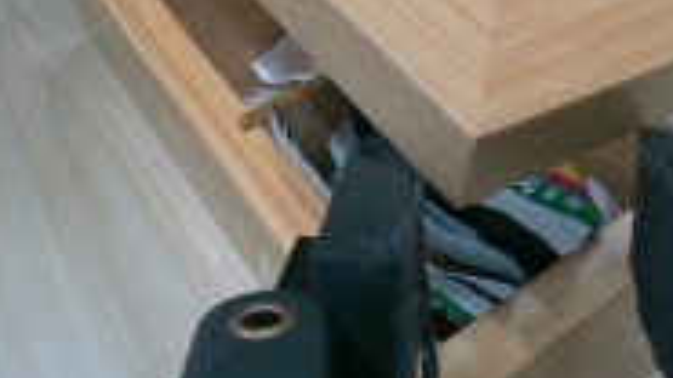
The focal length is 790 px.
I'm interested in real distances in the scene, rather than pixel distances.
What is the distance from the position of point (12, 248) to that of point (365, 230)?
8.39 inches

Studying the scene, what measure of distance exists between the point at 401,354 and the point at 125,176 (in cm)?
21.4

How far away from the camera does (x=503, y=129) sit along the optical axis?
8.3cm

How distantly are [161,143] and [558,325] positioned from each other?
176 mm

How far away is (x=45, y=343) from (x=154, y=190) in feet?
0.184

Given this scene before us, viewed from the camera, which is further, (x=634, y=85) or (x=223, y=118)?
(x=223, y=118)

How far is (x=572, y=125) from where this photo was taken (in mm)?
88

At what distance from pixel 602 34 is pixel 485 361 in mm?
65

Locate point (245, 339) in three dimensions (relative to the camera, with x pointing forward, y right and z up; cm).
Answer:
(6.8, -0.7, -1.2)

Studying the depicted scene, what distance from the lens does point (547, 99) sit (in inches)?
3.36

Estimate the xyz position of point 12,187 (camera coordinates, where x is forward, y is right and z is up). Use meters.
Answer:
(0.279, -0.104, 0.001)

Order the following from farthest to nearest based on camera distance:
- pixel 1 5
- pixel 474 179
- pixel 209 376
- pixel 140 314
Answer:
1. pixel 1 5
2. pixel 140 314
3. pixel 474 179
4. pixel 209 376

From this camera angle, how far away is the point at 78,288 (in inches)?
9.87

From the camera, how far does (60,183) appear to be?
0.910ft

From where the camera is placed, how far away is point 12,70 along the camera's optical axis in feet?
1.032

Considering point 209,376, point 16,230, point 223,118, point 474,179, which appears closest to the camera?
point 209,376

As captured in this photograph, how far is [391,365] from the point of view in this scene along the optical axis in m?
0.075

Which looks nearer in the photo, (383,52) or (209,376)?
(209,376)

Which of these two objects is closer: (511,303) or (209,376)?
(209,376)

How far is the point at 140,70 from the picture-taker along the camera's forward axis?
0.220 meters

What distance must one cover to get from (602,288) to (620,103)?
0.061 m

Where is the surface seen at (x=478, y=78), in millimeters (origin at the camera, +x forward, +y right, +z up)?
(88, 16, 13)

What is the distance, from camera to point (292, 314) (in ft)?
0.231
